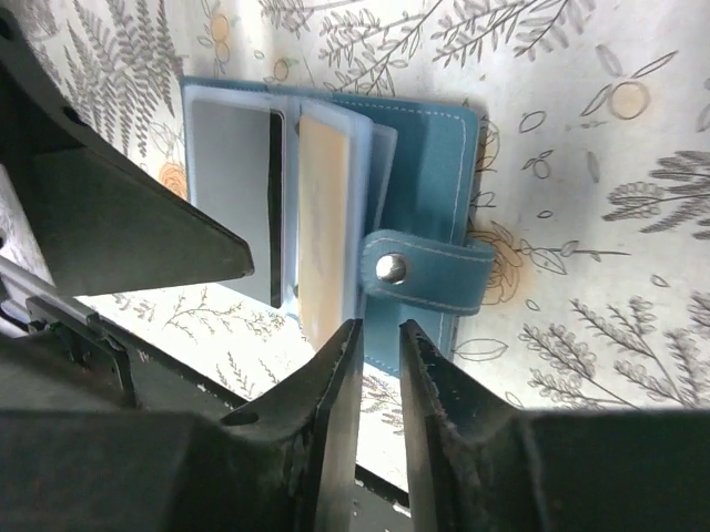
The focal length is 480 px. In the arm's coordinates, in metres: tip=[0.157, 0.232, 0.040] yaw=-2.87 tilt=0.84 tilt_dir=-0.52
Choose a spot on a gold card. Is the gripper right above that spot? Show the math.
Gold card: at (324, 141)
Going straight down, the gripper lands at: (441, 297)
Error right in the picture: about -0.033 m
Error up in the picture: about 0.056 m
Picture right, in the arm's axes = (cos(yaw), sin(yaw)) = (cos(-2.87), sin(-2.87)) = (-0.963, -0.268)
Picture up, in the arm's axes = (-sin(yaw), cos(yaw)) = (0.268, -0.963)
Move = error right * picture right + error up * picture up = -0.033 * (-0.963, -0.268) + 0.056 * (0.268, -0.963) = (0.047, -0.045) m
New position = tip + move = (0.157, 0.232) + (0.047, -0.045) = (0.204, 0.187) m
Distance to move = sqrt(0.047^2 + (-0.045)^2) = 0.065 m
Lined up (within 0.02 m)? 0.065 >= 0.02, so no
